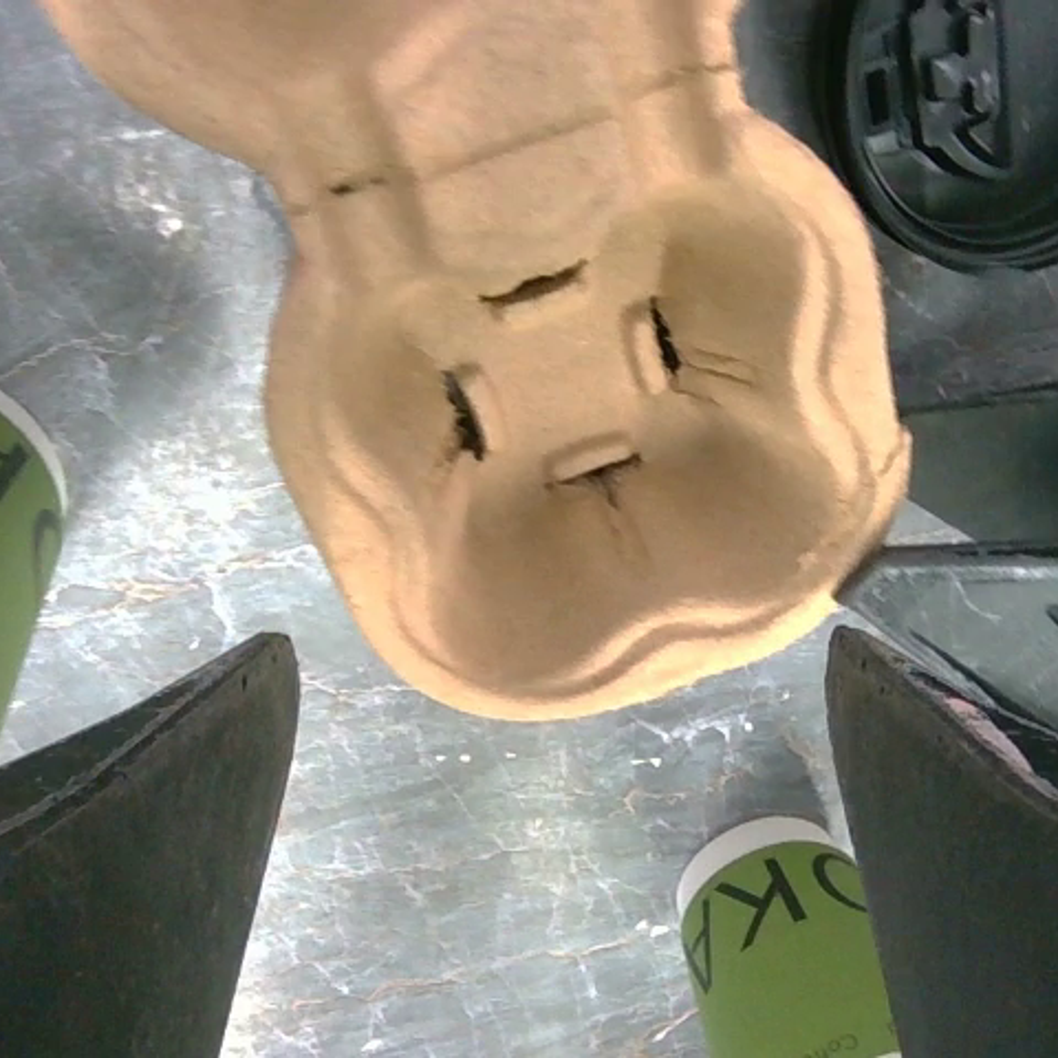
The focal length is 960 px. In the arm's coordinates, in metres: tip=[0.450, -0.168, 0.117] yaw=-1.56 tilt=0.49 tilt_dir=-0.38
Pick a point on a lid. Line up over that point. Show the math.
Lid: at (1012, 109)
Going straight down, the gripper lands at: (514, 530)
Error right in the picture ≈ 0.120 m
Error up in the picture ≈ 0.076 m
Picture right, in the arm's axes = (cos(yaw), sin(yaw)) = (cos(-1.56), sin(-1.56)) = (0.011, -1.000)
Picture up, in the arm's axes = (-sin(yaw), cos(yaw)) = (1.000, 0.011)
Move = error right × picture right + error up × picture up = 0.120 × (0.011, -1.000) + 0.076 × (1.000, 0.011) = (0.077, -0.119) m
Goal = tip + move = (0.450, -0.168) + (0.077, -0.119) = (0.527, -0.287) m
Length of the move = √(0.077² + (-0.119)²) = 0.142 m
Lined up already (within 0.02 m)? 0.142 ≥ 0.02, so no
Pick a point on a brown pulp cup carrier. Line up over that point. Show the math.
Brown pulp cup carrier: at (591, 439)
Going straight down, the gripper lands at: (514, 530)
Error right in the picture ≈ 0.019 m
Error up in the picture ≈ 0.013 m
Picture right, in the arm's axes = (cos(yaw), sin(yaw)) = (cos(-1.56), sin(-1.56)) = (0.011, -1.000)
Picture up, in the arm's axes = (-sin(yaw), cos(yaw)) = (1.000, 0.011)
Move = error right × picture right + error up × picture up = 0.019 × (0.011, -1.000) + 0.013 × (1.000, 0.011) = (0.013, -0.019) m
Goal = tip + move = (0.450, -0.168) + (0.013, -0.019) = (0.463, -0.187) m
Length of the move = √(0.013² + (-0.019)²) = 0.023 m
Lined up already (within 0.02 m)? 0.023 ≥ 0.02, so no
